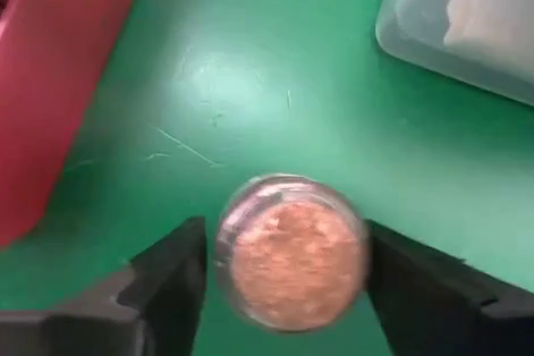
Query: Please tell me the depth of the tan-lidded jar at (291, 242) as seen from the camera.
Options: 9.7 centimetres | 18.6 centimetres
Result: 9.7 centimetres
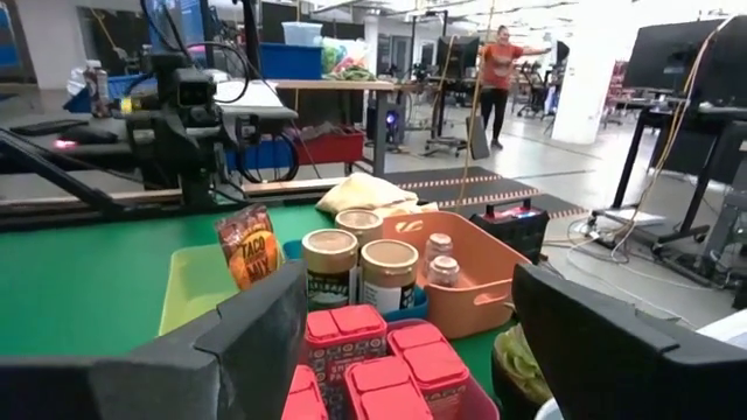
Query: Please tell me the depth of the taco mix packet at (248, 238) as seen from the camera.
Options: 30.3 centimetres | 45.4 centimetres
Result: 45.4 centimetres
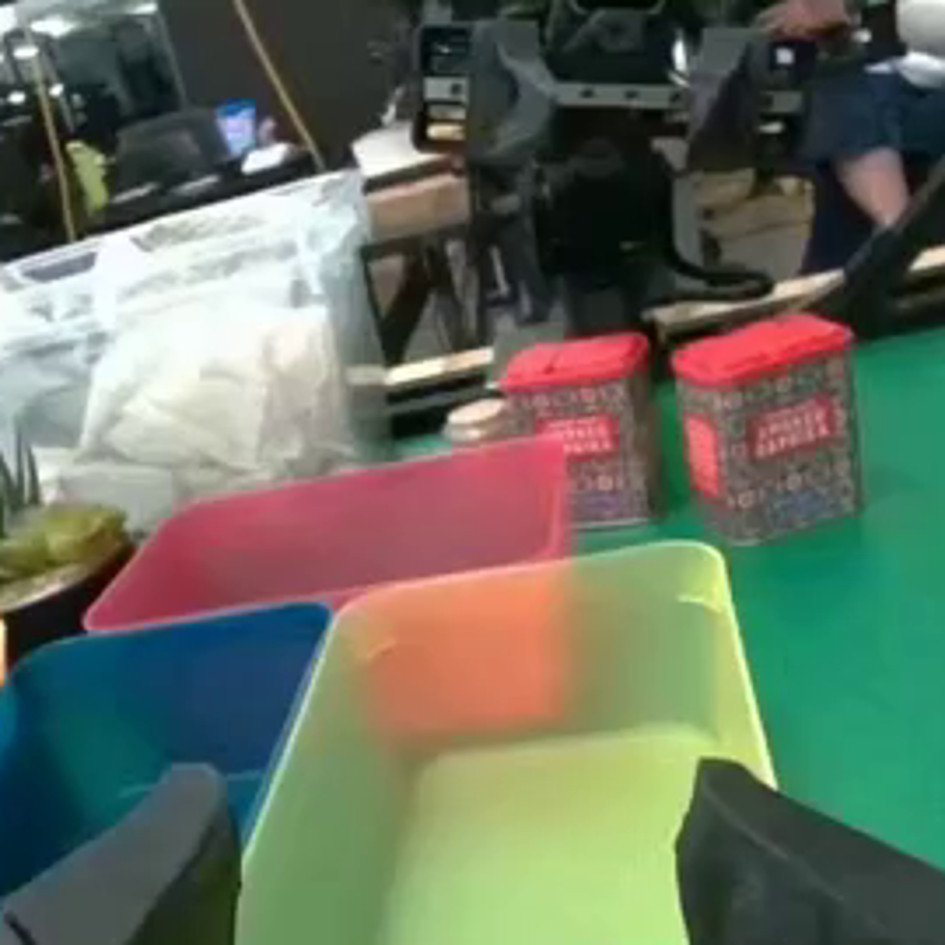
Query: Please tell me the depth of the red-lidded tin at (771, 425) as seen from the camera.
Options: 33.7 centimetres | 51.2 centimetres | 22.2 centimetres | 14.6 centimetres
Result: 51.2 centimetres
